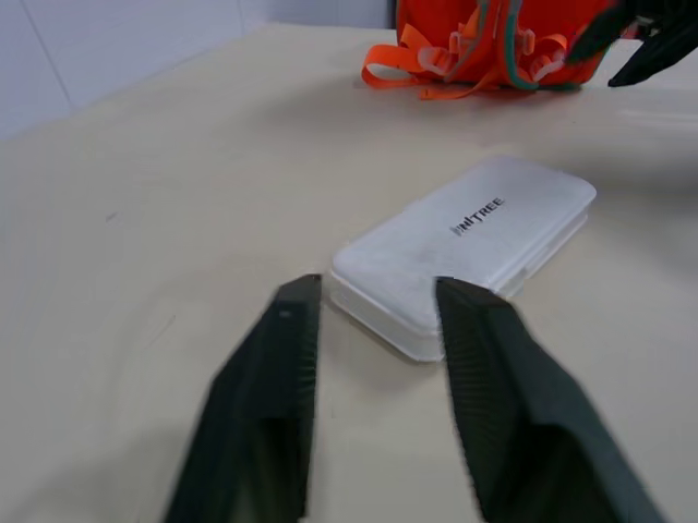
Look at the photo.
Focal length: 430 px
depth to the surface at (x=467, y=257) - 208 mm
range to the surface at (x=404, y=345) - 190 mm
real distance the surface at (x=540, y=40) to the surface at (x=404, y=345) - 365 mm
